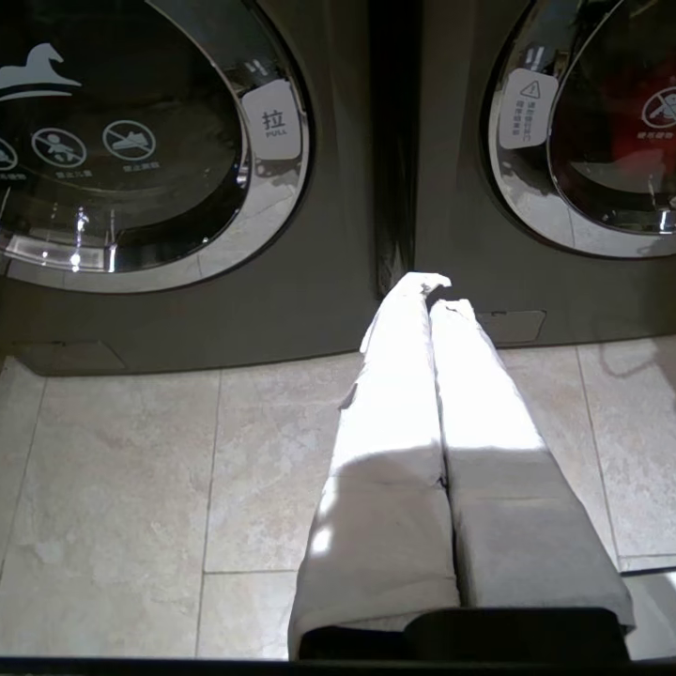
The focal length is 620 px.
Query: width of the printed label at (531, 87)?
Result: 2.1 inches.
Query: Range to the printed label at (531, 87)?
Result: 24.9 inches.
